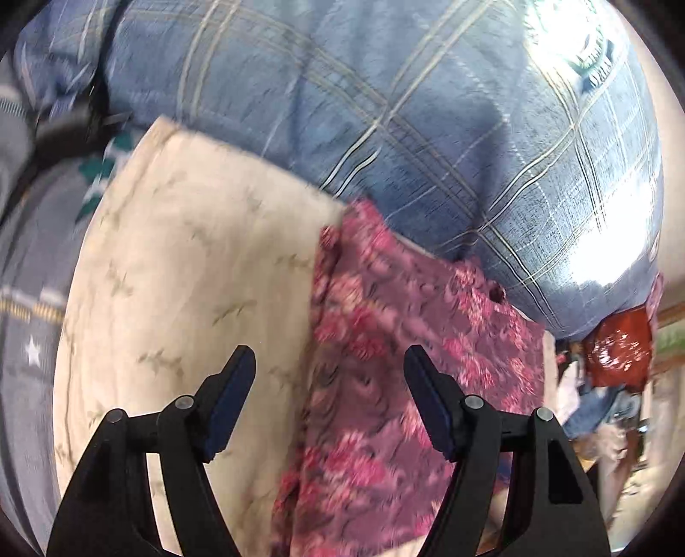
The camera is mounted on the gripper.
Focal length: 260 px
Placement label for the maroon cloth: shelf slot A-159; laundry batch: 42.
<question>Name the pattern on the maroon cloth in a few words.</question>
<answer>pink floral print</answer>
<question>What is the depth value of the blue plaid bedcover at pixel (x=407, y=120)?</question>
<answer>180 mm</answer>
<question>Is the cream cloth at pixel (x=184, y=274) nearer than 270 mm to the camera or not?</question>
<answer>yes</answer>
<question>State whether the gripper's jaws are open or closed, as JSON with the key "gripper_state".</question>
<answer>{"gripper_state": "open"}</answer>
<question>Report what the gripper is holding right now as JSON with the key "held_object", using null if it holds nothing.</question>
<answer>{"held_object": null}</answer>
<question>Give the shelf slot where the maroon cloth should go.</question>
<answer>The maroon cloth should go in shelf slot A-159.</answer>
